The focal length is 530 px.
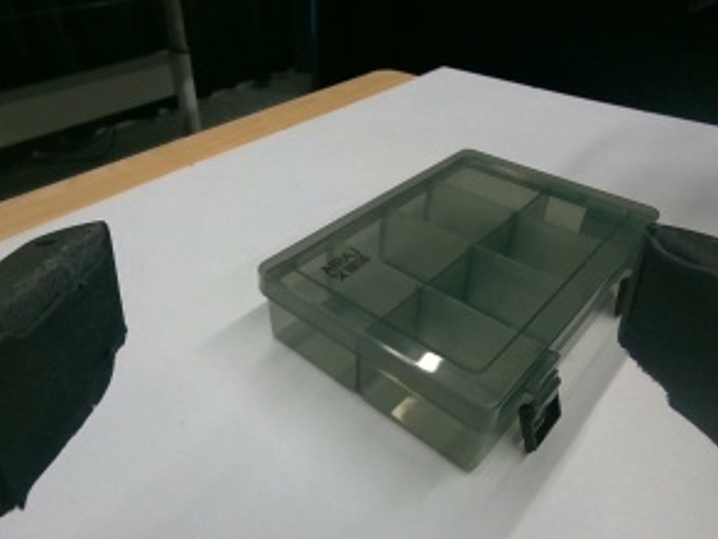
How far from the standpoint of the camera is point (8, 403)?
0.060m

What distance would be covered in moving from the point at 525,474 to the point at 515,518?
21 mm

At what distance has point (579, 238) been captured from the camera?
30.0 centimetres

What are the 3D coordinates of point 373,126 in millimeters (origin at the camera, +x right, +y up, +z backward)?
(14, 146, -539)

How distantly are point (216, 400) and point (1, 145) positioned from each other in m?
1.648

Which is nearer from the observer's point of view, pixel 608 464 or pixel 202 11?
pixel 608 464

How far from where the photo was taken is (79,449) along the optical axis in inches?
8.86

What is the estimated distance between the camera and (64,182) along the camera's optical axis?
18.35 inches

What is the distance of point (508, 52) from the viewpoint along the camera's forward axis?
0.998 meters

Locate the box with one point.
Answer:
[457, 295]

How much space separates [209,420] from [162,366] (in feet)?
0.146

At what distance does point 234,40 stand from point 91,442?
89.61 inches

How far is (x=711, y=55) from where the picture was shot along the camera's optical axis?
2.395 feet

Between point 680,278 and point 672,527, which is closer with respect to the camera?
point 680,278

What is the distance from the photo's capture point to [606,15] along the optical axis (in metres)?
0.826

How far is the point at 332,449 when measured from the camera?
231mm

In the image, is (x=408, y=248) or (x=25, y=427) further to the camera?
(x=408, y=248)

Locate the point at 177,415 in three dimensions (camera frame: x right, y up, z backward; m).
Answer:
(-0.084, -0.068, -0.242)
